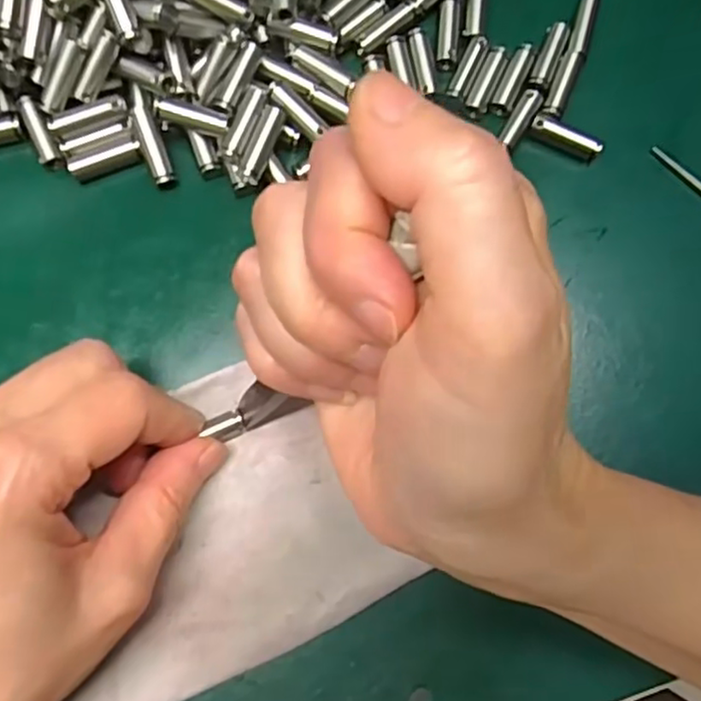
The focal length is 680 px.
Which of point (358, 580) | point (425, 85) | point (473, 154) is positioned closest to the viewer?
point (473, 154)

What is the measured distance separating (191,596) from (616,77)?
0.732ft

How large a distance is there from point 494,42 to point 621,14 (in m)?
0.049

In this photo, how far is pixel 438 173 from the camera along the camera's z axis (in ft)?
0.359

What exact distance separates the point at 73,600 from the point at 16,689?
0.82 inches

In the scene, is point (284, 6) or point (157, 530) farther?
point (284, 6)

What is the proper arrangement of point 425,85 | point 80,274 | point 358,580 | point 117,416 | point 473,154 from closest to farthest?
point 473,154, point 117,416, point 358,580, point 425,85, point 80,274

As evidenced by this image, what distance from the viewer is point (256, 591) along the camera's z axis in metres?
0.200

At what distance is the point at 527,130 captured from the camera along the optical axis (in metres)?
0.231

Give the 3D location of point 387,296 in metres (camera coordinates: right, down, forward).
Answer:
(0.007, -0.010, 0.124)

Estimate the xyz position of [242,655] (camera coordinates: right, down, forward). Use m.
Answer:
(-0.032, 0.089, 0.197)

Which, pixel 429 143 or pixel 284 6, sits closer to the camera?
pixel 429 143

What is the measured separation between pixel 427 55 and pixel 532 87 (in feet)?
0.123

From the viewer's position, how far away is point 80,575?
165 millimetres

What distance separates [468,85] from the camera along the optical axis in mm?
231

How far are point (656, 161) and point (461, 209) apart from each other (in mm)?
157

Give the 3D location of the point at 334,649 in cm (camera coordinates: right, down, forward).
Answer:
(-0.5, 9.0, 20.4)

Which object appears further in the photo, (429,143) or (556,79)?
(556,79)

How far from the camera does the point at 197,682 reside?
0.642 feet

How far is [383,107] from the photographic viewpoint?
0.377 feet

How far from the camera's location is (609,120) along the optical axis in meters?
0.235

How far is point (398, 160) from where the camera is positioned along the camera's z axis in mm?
112

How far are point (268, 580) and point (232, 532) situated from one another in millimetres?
18
